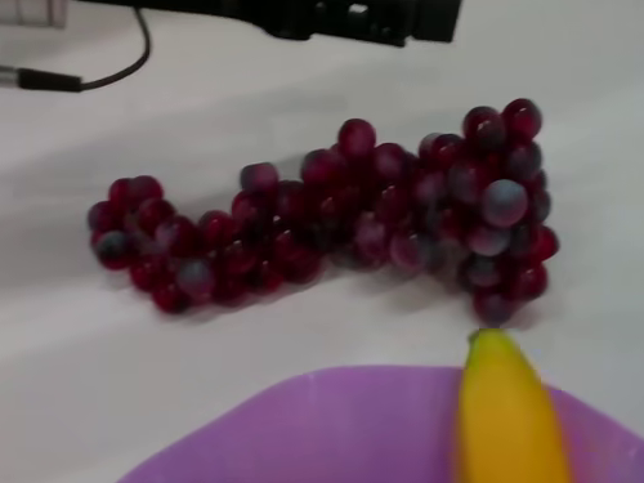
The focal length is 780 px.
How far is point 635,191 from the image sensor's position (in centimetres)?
42.9

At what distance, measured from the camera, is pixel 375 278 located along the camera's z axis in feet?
1.256

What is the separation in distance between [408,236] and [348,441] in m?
0.120

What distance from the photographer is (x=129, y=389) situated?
1.108ft

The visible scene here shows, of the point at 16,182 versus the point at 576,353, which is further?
the point at 16,182

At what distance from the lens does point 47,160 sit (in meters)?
0.472

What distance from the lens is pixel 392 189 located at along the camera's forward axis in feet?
1.194

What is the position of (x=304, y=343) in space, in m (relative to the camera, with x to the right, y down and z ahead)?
(-0.008, 0.046, 0.353)

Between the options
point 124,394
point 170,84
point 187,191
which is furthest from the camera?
point 170,84

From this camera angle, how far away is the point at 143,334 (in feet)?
1.187

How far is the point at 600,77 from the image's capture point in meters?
0.524

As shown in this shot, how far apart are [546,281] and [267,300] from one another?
131mm

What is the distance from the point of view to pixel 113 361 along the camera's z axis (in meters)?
0.350

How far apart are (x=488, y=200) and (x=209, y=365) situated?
0.141 metres

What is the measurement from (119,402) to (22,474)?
0.148 ft

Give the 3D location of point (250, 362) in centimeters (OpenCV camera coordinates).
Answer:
(-3.2, 5.4, 34.6)

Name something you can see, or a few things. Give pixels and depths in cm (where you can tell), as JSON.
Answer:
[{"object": "plate", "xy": [267, 474], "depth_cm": 26.5}, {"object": "banana", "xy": [517, 474]}, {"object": "grapes", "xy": [331, 222], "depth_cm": 37.2}]

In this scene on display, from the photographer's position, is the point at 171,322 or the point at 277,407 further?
the point at 171,322
